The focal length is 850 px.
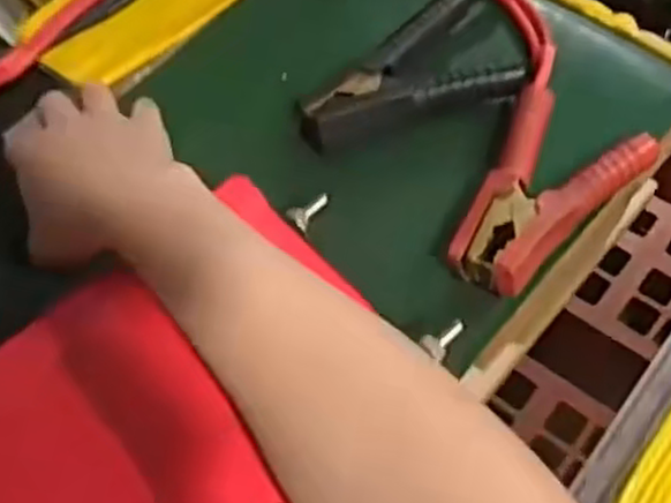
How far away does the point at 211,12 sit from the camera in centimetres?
61.6

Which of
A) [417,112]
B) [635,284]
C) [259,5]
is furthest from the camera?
[635,284]

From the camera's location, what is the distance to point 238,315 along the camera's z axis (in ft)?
1.185

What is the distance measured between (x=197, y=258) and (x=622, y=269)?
0.969m

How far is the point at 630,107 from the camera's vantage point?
55.9 cm

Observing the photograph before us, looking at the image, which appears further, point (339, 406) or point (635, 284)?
point (635, 284)

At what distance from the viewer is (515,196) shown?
48.7cm

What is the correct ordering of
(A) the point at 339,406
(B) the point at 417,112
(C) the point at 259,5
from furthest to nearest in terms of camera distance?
(C) the point at 259,5
(B) the point at 417,112
(A) the point at 339,406

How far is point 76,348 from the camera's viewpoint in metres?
0.414

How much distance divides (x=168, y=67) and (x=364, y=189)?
0.162 metres

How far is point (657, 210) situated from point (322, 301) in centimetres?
106.6

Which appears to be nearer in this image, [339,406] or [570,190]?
[339,406]

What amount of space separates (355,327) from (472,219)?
6.15 inches

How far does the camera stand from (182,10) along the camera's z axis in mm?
613

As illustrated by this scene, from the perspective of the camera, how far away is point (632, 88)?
0.559 meters

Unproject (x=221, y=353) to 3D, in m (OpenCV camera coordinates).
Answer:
(-0.048, 0.043, 0.359)

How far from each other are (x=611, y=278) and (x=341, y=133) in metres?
0.796

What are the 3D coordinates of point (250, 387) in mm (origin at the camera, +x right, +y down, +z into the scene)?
(-35, 57, 355)

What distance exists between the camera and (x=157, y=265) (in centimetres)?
38.4

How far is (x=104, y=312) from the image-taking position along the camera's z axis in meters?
0.418

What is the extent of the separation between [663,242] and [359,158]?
0.811 metres

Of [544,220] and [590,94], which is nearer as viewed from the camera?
[544,220]

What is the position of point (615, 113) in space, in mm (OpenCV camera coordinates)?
(183, -90, 561)
